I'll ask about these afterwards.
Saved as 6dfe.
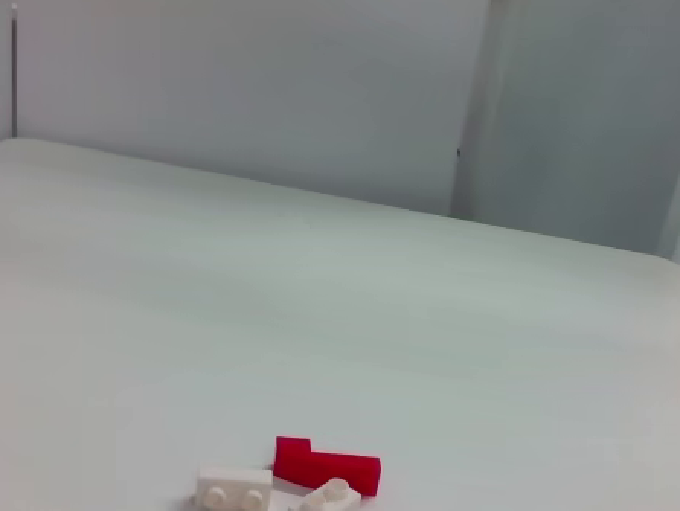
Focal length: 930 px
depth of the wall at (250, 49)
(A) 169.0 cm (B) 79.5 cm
B
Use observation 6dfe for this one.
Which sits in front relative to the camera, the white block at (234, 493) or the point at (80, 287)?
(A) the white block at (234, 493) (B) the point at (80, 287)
A
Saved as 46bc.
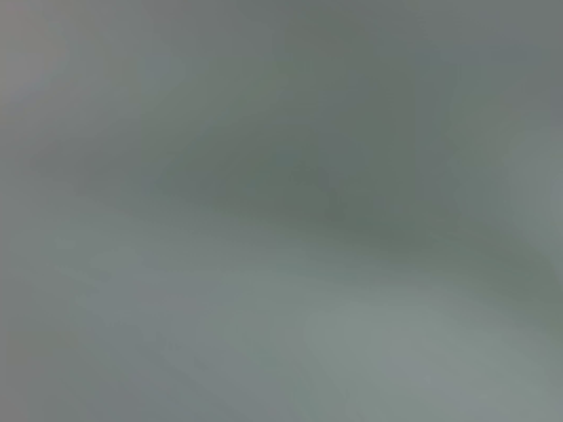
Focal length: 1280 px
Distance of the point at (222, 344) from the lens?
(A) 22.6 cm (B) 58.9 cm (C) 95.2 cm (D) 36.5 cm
A
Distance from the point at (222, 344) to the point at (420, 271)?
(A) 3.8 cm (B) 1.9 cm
A
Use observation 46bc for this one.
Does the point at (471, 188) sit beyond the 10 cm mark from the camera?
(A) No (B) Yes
B
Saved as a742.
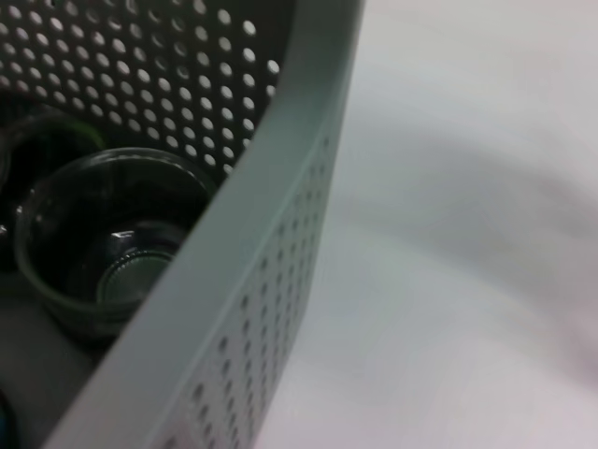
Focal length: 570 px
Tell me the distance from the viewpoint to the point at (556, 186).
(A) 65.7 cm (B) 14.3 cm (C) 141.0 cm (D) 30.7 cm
D
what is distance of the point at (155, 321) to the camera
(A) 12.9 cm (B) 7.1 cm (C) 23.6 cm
B
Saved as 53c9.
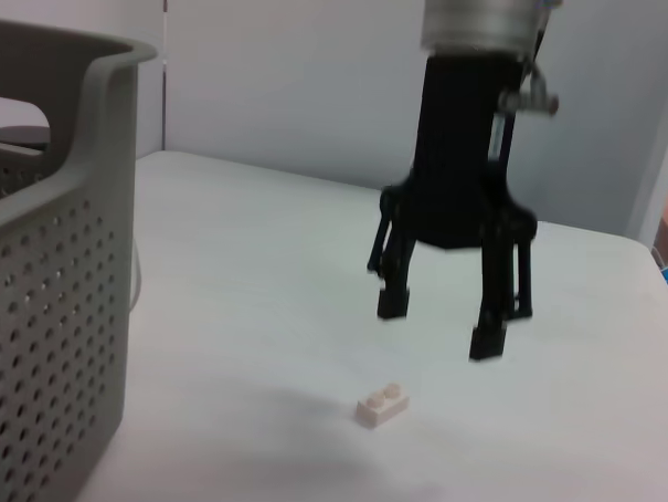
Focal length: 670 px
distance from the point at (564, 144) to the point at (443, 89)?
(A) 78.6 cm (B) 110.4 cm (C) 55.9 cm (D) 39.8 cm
C
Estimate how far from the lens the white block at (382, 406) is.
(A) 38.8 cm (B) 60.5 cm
A
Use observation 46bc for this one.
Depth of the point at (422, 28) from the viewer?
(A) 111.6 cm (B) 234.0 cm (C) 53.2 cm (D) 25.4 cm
D
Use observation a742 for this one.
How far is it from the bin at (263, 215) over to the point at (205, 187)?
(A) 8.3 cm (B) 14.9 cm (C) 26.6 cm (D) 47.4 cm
B
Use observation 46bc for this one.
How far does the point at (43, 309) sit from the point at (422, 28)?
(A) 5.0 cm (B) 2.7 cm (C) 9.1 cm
C
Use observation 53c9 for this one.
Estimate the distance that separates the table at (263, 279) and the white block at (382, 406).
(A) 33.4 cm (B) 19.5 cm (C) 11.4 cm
B
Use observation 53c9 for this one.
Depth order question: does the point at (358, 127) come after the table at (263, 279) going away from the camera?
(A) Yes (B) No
A
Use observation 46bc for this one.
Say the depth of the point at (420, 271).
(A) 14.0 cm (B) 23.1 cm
B
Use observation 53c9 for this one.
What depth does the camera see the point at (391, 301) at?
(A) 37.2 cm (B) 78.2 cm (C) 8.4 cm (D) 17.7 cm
A
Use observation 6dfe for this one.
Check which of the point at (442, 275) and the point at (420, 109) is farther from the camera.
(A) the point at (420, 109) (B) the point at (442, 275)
A
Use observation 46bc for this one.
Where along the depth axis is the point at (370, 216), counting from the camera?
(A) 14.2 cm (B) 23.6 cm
B
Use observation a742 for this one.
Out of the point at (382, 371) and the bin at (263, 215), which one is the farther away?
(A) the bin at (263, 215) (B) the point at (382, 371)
B
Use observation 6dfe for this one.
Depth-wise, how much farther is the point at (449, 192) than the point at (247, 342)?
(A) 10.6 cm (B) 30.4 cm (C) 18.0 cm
B
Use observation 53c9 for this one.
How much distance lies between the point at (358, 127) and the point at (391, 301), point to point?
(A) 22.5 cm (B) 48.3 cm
B
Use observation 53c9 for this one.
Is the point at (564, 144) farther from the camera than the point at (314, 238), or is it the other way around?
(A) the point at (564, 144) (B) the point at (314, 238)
A
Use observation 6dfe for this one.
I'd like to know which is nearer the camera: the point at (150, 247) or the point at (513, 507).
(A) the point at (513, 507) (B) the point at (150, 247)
A
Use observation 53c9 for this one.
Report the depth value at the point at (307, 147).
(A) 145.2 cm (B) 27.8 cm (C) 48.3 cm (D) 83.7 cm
D
